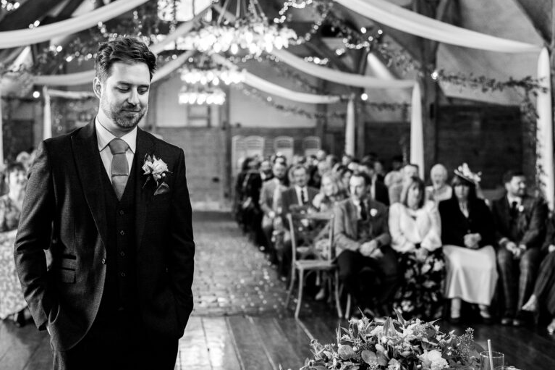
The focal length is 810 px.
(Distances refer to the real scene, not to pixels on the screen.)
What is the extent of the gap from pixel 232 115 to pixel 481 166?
7484 millimetres

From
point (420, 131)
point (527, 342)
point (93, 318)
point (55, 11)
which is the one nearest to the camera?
point (93, 318)

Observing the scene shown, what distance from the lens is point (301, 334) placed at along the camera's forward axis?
19.5 ft

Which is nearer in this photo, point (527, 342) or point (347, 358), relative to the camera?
point (347, 358)

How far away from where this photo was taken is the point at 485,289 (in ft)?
21.3

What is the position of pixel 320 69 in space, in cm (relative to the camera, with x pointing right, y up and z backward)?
(57, 154, -1088)

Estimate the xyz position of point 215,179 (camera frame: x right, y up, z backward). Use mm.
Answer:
(-1508, 124, -19721)

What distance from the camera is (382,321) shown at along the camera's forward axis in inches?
109

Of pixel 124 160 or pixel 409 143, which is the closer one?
pixel 124 160

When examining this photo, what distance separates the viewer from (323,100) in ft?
48.8

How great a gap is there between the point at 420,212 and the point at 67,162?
187 inches

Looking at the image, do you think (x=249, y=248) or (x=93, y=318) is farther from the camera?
(x=249, y=248)

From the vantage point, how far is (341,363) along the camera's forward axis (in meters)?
2.56

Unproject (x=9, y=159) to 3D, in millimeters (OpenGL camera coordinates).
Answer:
(-3708, 351, -11074)

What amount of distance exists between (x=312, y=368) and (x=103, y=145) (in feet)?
3.23

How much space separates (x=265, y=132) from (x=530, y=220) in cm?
1318

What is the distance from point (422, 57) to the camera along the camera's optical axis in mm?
12082

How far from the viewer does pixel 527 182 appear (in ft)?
40.2

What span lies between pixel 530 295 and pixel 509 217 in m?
0.89

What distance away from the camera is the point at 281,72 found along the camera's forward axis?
43.3ft

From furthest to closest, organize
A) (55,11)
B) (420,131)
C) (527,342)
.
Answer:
(55,11), (420,131), (527,342)

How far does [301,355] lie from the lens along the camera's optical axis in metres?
5.31

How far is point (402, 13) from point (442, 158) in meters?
7.13
